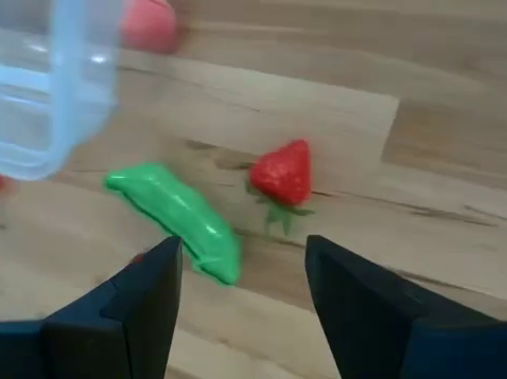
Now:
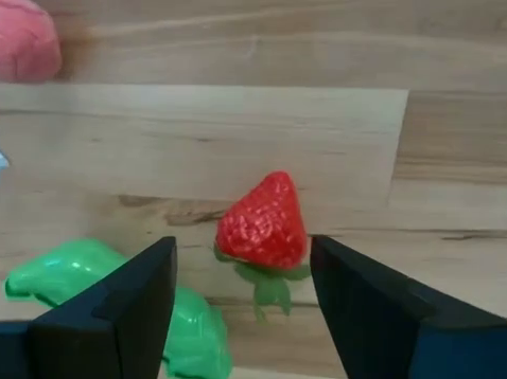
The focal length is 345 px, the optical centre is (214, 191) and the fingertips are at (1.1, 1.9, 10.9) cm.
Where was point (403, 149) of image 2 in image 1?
[394, 141]
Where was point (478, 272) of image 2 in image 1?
[434, 243]
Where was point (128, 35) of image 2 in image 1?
[222, 29]
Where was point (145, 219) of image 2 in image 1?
[201, 160]
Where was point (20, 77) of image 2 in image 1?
[145, 48]
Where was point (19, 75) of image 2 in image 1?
[144, 46]
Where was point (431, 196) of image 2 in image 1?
[407, 178]
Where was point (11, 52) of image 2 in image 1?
[143, 29]
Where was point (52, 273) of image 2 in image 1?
[134, 180]
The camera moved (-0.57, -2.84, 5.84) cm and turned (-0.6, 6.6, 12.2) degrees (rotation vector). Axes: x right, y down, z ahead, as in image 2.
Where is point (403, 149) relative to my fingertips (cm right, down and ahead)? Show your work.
Same point in image 1: (394, 141)
Lens distortion: small
With the camera's turn undone = (394, 141) rotated by (0.6, -6.6, -12.2) degrees = (333, 109)
Shift in x = 333 - 403 = -70 px
Pixels from centre = 333 - 214 = 119 px
Depth = (focal length · move right - pixels from centre · move ahead) / shift = (345 · (-0.57) - 119 · 5.84) / (-70) = (-196.65 - 694.96) / (-70) = -891.61 / (-70) = 12.7 cm
Right of the camera = (x - centre x) · depth / focal length = (403 - 214) · 12.7 / 345 = 7.0 cm
Down from the camera = (y - centre y) · depth / focal length = (149 - 191) · 12.7 / 345 = -1.5 cm
From the fingertips = (right, down, depth) - fingertips = (7.0, -1.5, 12.7) - (1.1, 1.9, 10.9) = (5.9, -3.4, 1.8) cm
Between the fingers? no
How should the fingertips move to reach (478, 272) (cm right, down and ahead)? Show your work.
Same point in image 1: (434, 243)
Lens distortion: small
With the camera's turn undone = (434, 243) rotated by (0.6, -6.6, -12.2) degrees = (387, 196)
Shift in x = 387 - 478 = -91 px
Pixels from centre = 387 - 214 = 173 px
Depth = (focal length · move right - pixels from centre · move ahead) / shift = (345 · (-0.57) - 173 · 5.84) / (-91) = (-196.65 - 1010.32) / (-91) = -1206.97 / (-91) = 13.3 cm
Right of the camera = (x - centre x) · depth / focal length = (478 - 214) · 13.3 / 345 = 10.2 cm
Down from the camera = (y - centre y) · depth / focal length = (272 - 191) · 13.3 / 345 = 3.1 cm
From the fingertips = (right, down, depth) - fingertips = (10.2, 3.1, 13.3) - (1.1, 1.9, 10.9) = (9.1, 1.2, 2.4) cm
Between the fingers? no
